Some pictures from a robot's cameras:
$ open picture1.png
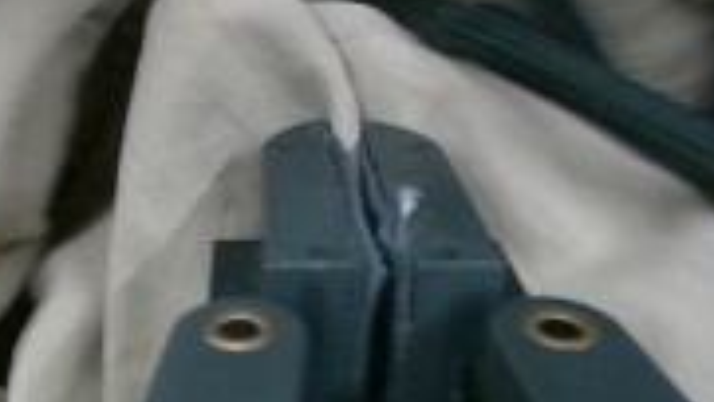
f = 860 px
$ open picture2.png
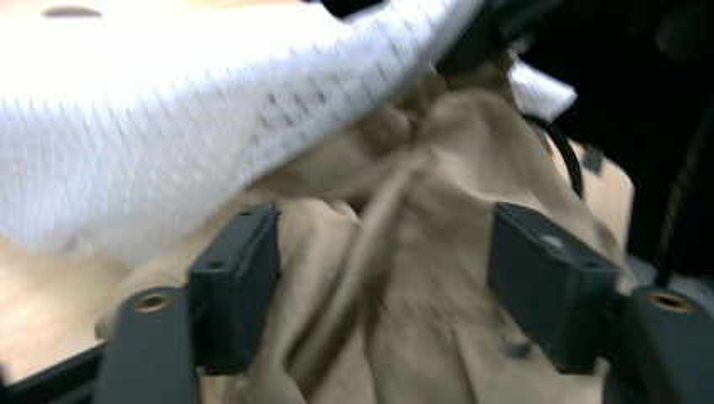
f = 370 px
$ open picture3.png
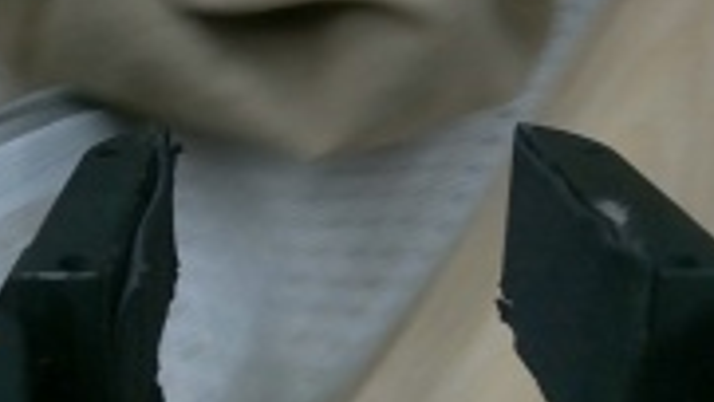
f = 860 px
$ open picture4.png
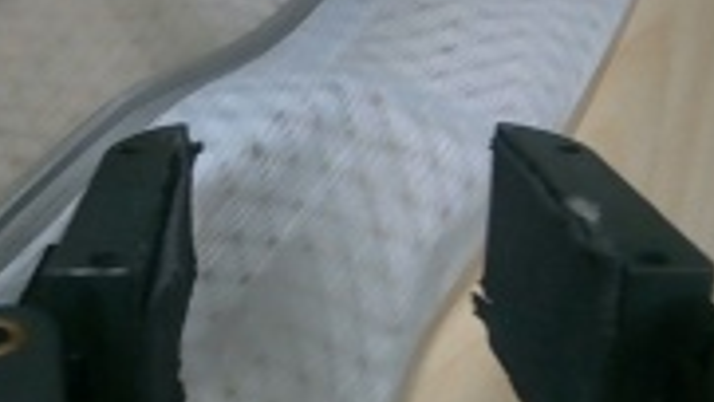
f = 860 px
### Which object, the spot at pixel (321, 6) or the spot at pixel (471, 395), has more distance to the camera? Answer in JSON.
{"value": "spot at pixel (321, 6)"}

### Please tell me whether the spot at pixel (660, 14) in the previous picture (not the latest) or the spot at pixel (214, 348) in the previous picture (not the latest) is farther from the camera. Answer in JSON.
{"value": "spot at pixel (660, 14) in the previous picture (not the latest)"}

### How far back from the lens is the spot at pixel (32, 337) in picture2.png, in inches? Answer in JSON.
{"value_in": 6.4}

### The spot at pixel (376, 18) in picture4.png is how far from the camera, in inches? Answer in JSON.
{"value_in": 6.8}

